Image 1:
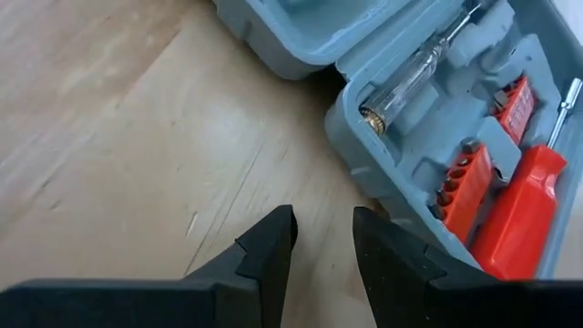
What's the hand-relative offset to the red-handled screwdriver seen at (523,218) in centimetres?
right by 8.7; down by 0.7; forward by 1.2
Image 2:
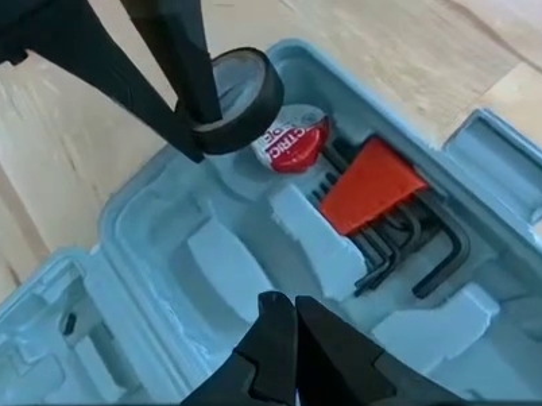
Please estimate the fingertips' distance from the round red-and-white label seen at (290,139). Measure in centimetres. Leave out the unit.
9.6
